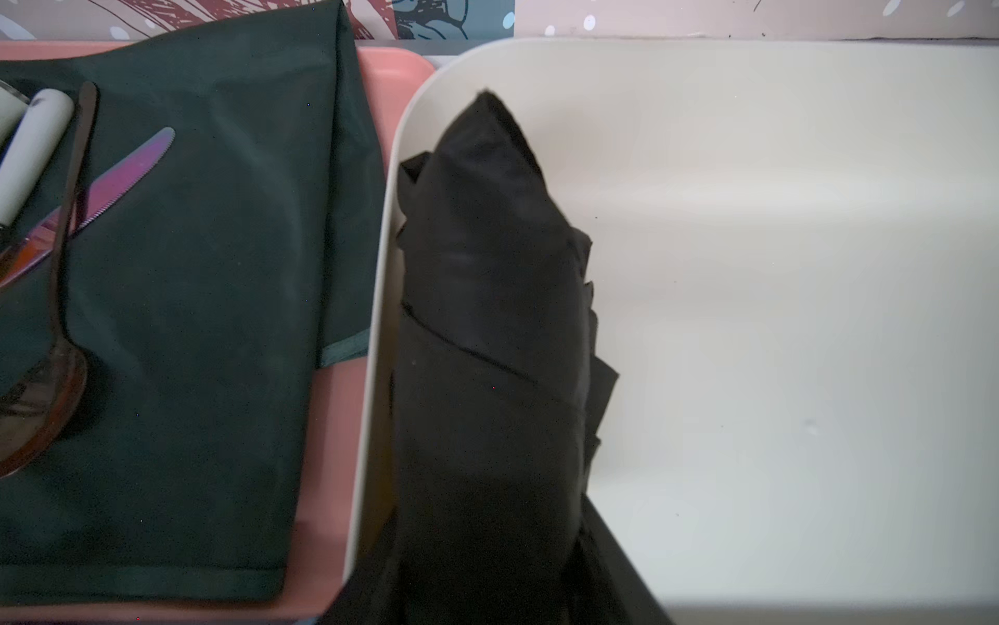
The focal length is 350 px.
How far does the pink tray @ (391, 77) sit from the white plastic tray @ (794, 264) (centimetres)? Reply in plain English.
Around 25 centimetres.
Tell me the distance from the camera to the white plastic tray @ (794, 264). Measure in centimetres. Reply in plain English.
Estimated at 19 centimetres.
